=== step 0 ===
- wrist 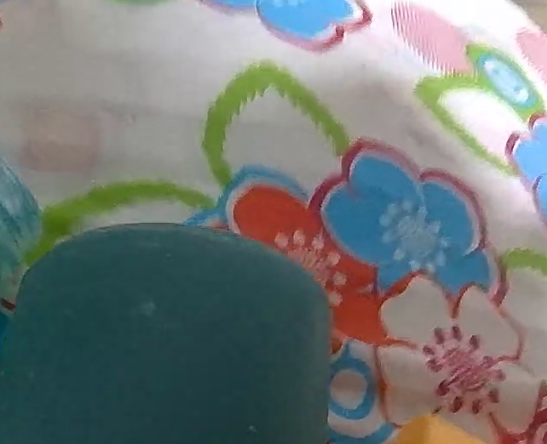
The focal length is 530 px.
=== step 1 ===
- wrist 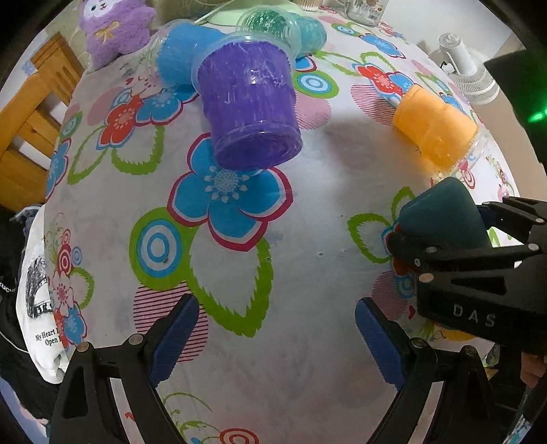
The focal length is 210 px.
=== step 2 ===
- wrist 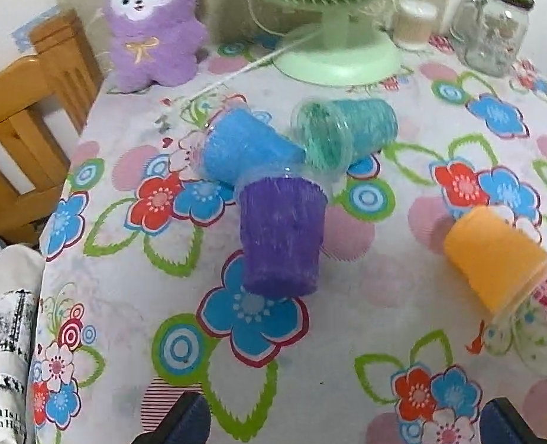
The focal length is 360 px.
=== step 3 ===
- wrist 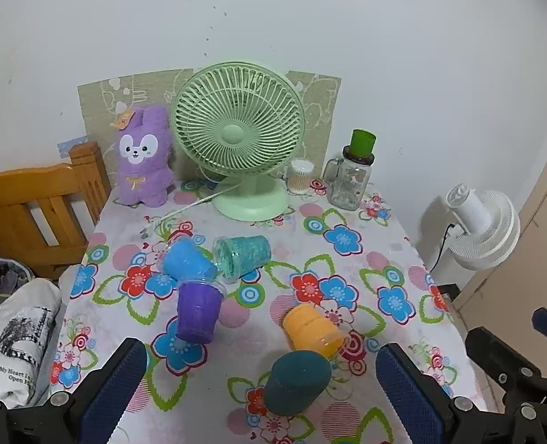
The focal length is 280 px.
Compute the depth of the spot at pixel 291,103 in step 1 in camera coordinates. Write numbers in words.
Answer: ten centimetres
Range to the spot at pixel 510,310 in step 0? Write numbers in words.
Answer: nineteen centimetres
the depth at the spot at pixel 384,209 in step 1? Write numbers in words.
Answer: fourteen centimetres
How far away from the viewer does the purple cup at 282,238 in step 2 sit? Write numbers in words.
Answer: twenty-four centimetres
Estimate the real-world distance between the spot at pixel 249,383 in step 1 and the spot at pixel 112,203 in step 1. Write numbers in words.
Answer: seventeen centimetres
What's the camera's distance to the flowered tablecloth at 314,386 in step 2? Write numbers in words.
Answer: twenty-four centimetres
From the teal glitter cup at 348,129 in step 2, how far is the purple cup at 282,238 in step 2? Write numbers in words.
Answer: eleven centimetres
